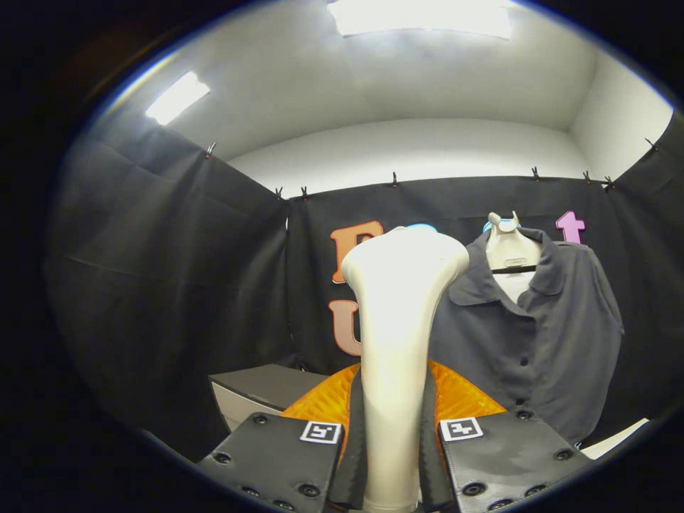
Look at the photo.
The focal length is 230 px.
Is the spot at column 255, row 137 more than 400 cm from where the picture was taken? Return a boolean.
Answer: False
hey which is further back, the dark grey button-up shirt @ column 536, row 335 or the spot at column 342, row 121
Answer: The spot at column 342, row 121.
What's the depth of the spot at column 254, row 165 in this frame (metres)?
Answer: 2.534 m.
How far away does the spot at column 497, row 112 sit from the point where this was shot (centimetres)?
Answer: 145.7 cm.
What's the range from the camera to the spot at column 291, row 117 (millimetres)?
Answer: 2067 mm.
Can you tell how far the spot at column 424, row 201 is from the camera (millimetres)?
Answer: 1124 mm.
